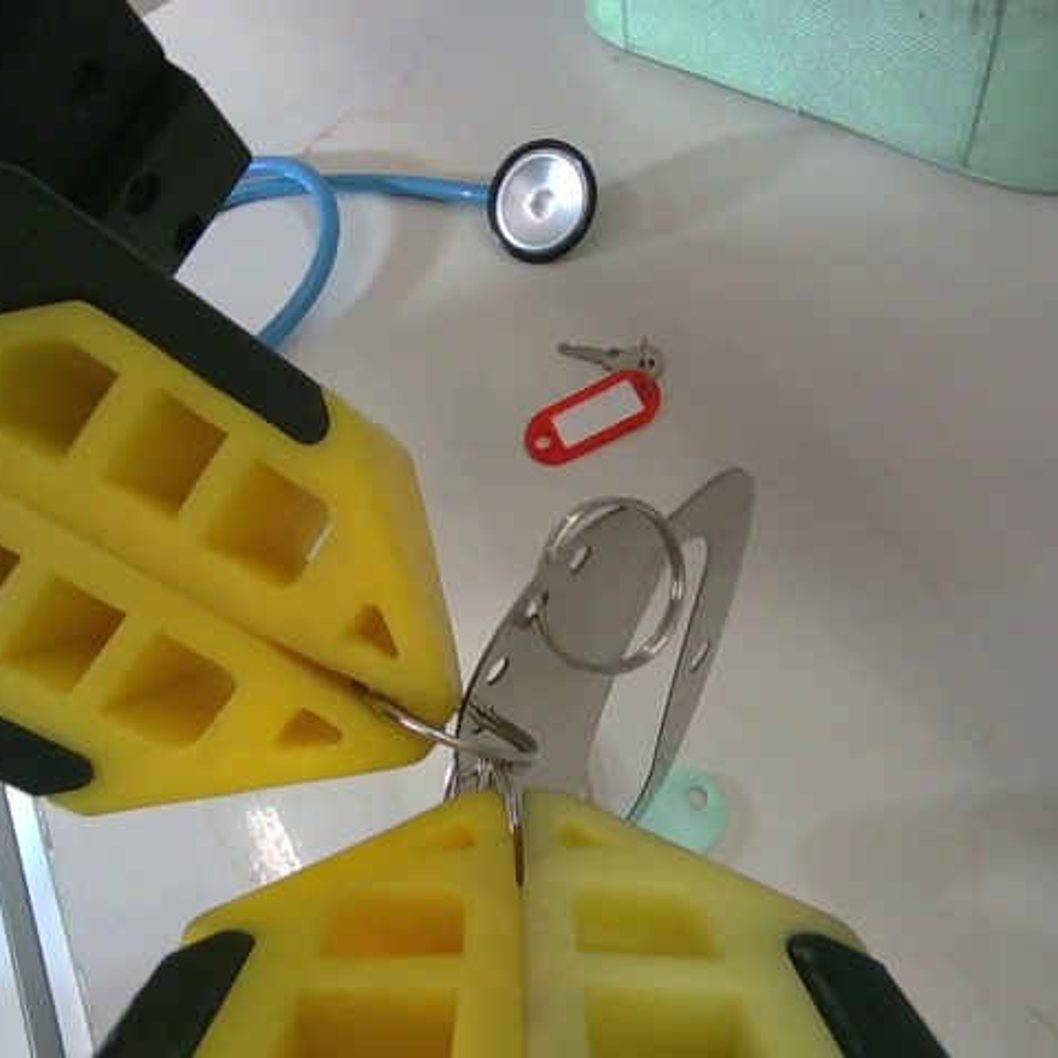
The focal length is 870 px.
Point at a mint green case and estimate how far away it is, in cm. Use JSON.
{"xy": [1021, 93], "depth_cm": 26.8}
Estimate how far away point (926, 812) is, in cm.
21.9
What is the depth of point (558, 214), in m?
0.330
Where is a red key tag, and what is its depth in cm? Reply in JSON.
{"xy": [613, 406], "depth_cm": 29.6}
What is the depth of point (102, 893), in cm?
26.5
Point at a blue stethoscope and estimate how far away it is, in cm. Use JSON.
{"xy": [541, 197], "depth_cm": 33.3}
